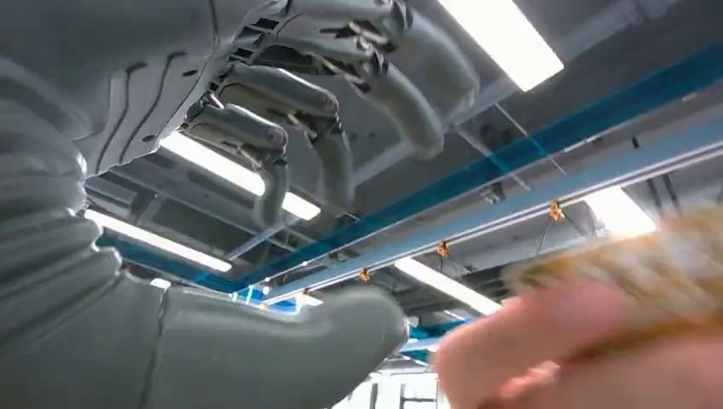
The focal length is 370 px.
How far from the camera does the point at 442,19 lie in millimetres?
1752

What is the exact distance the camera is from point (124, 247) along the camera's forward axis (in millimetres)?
4071
